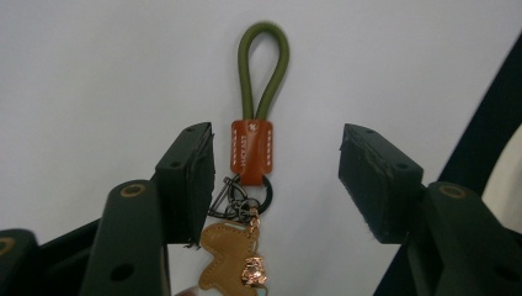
I'm curious how wide the brown tag at [250, 157] is. -> 2.4 centimeters.
What length does the brown tag at [250, 157] have? -> 3.9 centimeters.
Let me know the depth of the keychain at [234, 274]. -> 16.0 centimeters.
